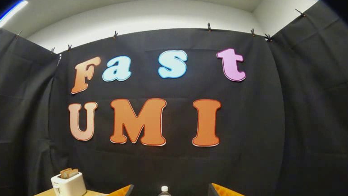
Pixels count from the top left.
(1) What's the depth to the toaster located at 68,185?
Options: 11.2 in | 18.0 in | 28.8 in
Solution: 18.0 in
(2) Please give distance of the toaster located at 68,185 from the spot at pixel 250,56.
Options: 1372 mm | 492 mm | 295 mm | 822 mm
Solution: 1372 mm
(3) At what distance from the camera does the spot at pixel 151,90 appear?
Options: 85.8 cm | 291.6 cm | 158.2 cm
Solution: 85.8 cm
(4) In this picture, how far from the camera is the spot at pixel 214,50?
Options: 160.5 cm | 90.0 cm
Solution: 90.0 cm
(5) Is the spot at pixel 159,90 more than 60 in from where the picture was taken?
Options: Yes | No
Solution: No
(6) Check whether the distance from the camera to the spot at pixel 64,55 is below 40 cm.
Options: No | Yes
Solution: No
